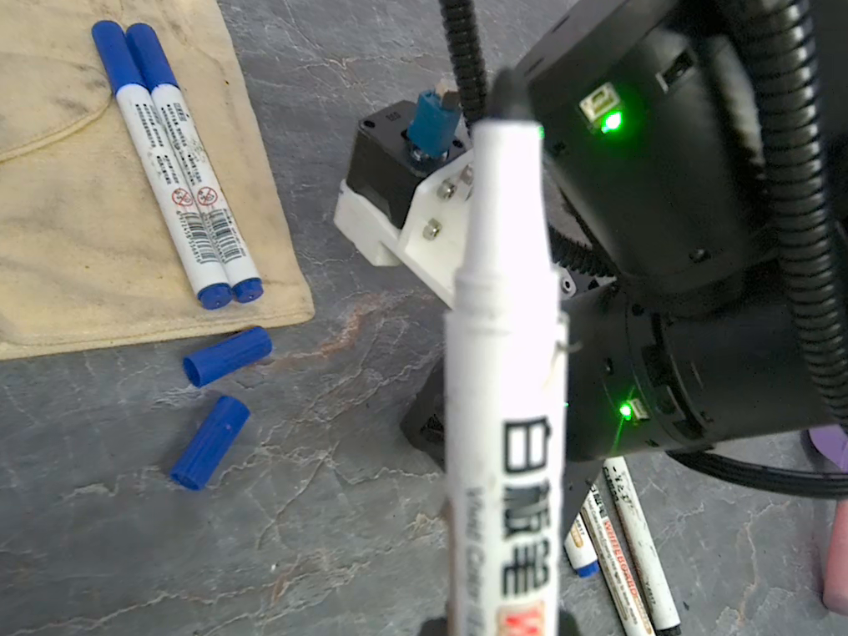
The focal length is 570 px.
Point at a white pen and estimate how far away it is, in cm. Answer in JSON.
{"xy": [504, 321], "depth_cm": 5.2}
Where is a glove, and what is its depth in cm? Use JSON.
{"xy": [48, 251], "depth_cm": 21.9}
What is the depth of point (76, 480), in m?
0.20
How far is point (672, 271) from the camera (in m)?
0.13
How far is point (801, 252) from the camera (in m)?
0.10
